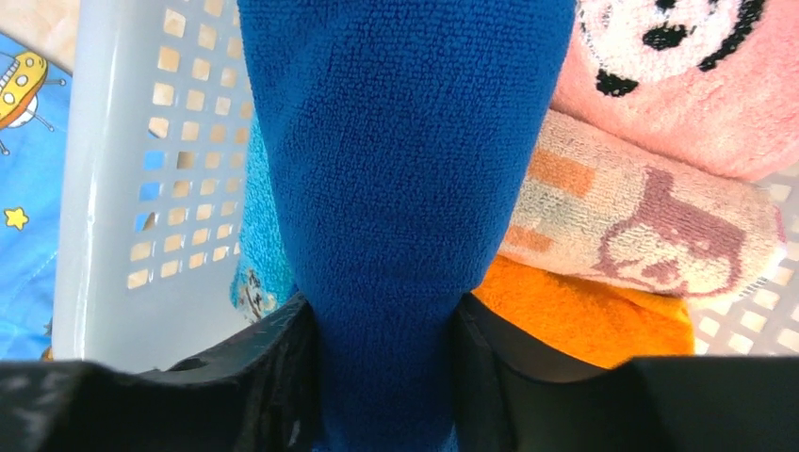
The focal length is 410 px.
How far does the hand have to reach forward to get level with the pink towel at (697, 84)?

1.8 inches

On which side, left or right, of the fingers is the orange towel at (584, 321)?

Right

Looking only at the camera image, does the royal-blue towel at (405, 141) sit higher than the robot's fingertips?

Yes

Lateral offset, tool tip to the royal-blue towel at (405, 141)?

Right by 0.2 inches

